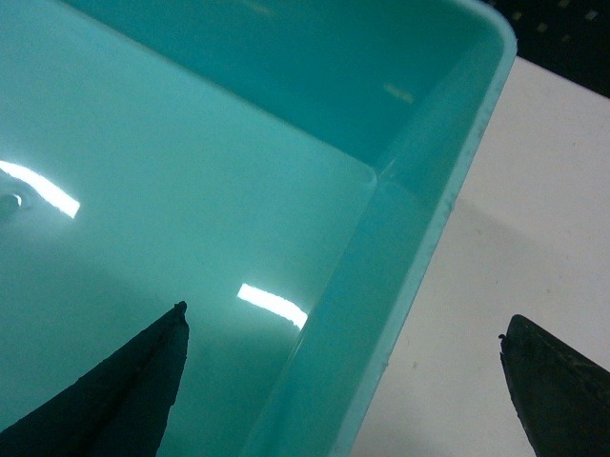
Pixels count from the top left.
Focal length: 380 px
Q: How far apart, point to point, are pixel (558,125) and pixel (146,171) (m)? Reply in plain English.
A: Best guess: 0.242 metres.
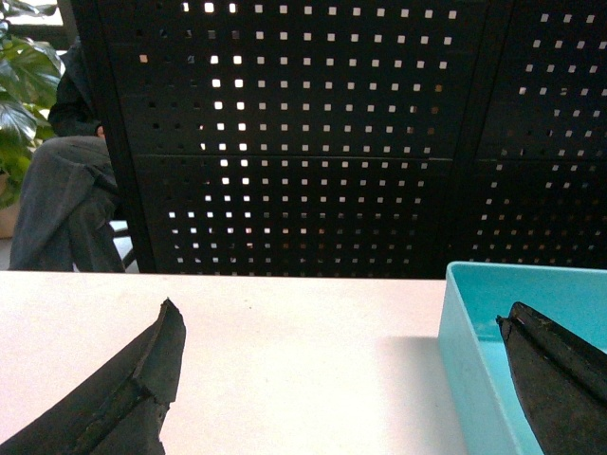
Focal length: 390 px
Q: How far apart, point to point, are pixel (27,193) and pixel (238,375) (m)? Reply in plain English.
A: Best guess: 0.922 metres.
